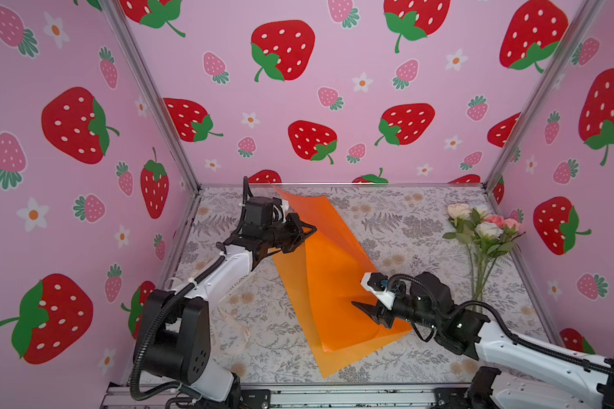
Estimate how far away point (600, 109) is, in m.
0.770
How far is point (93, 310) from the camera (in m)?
0.730
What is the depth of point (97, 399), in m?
0.763
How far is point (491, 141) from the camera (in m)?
1.134
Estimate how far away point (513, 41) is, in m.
0.865
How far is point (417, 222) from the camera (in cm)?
113.0
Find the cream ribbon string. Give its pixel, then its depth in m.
(248, 332), 0.861 m
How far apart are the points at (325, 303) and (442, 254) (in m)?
0.435
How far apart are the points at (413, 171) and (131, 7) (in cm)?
102.7
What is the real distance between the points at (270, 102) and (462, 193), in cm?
80.6
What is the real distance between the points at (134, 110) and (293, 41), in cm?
50.8
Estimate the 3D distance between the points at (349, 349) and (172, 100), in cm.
92.7
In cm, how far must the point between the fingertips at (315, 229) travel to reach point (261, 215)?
21.1
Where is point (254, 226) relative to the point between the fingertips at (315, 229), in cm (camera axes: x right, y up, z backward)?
-13.1, 1.2, 17.1
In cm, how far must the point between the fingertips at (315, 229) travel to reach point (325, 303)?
23.1
